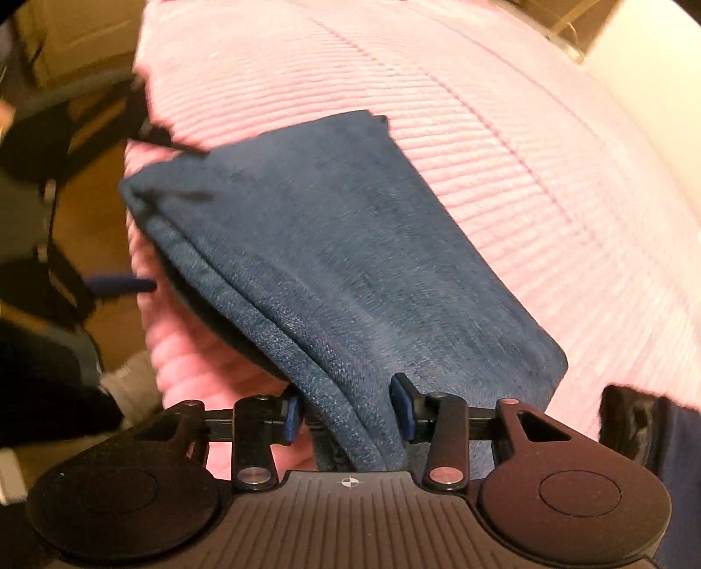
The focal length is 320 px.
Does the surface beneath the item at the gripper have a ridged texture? Yes, it has rows of raised ridges.
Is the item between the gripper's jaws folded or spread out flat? It is folded over in layers.
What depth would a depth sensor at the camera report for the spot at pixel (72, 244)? About 85.0 cm.
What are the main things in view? A blue denim-like cloth, a pink bedspread, a black gripper, and a dark navy item at the right edge.
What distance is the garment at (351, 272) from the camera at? I'd say 20.2 cm.
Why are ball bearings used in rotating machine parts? They reduce friction so the parts can turn smoothly while carrying a load.
